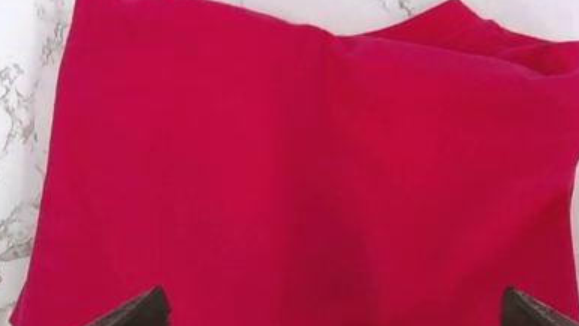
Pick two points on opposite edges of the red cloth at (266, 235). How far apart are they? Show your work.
Real span ~ 23.8 cm
Edges: (40, 217), (573, 261)
Span in pixels = sqrt((573 - 40)**2 + (261 - 217)**2) = 535 px
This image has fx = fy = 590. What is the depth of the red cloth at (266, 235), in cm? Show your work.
Distance from the camera = focal length * real span / span in pixels = 590 * 23.8 / 535 = 26.2 cm
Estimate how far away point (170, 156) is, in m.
0.257
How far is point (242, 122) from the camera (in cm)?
26.5
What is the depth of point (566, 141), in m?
0.268
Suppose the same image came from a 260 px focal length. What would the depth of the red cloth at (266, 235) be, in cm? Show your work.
Distance from the camera = focal length * real span / span in pixels = 260 * 23.8 / 535 = 11.6 cm
